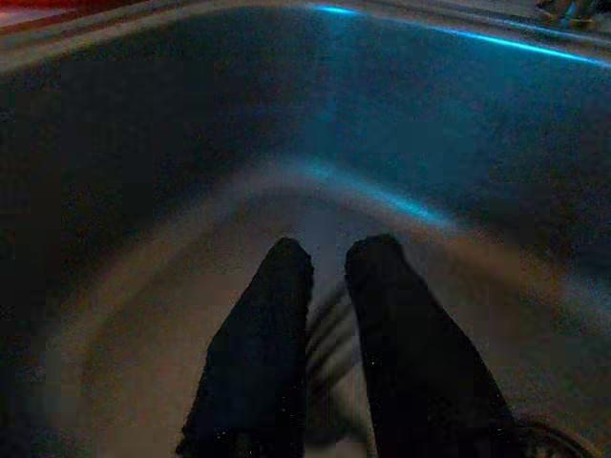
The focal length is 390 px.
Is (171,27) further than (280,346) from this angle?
Yes

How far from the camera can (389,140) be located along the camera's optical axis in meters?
0.33

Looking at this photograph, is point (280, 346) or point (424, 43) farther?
point (424, 43)

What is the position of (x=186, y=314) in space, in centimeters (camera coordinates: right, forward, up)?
(-9.0, 29.4, -6.8)

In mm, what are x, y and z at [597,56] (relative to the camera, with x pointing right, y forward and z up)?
(179, 233, 103)

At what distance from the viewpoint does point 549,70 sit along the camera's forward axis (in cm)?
24.5

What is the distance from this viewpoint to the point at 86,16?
245 mm

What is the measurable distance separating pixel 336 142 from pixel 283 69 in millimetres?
79

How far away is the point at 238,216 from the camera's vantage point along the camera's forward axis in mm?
358

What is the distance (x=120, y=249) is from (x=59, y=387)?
102mm

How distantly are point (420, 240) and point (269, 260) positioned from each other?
273 mm

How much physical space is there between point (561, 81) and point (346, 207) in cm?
18.9

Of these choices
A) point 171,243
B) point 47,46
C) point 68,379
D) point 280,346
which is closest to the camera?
point 280,346

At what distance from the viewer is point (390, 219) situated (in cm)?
35.0

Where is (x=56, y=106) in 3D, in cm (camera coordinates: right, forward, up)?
(-14.6, 22.5, 7.0)

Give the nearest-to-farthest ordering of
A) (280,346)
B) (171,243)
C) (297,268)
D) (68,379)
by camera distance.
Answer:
(280,346)
(297,268)
(68,379)
(171,243)

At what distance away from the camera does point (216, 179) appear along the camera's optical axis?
352mm

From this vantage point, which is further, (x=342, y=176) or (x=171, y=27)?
(x=342, y=176)

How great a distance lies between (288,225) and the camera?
355mm

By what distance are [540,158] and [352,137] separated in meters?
0.15

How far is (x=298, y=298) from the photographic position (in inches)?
2.92

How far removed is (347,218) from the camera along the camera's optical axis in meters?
0.36

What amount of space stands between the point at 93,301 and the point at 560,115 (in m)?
0.35
